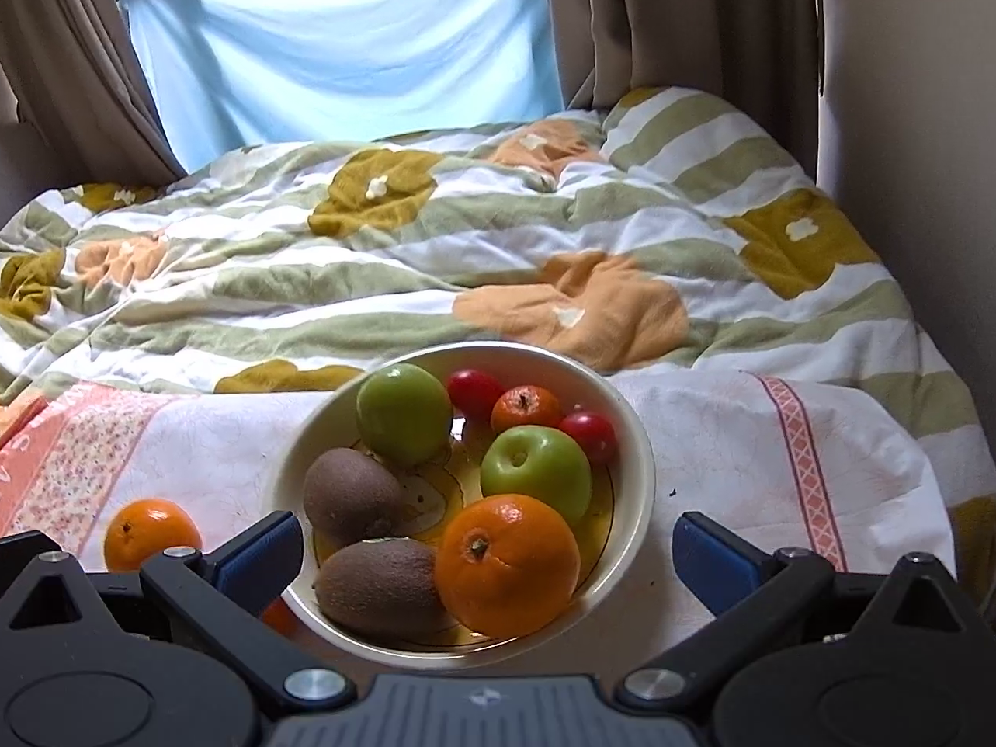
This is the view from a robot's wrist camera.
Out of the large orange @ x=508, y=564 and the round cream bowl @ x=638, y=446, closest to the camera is the large orange.
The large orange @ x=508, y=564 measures 5.8 cm across.
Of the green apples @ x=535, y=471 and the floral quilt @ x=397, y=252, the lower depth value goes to the green apples.
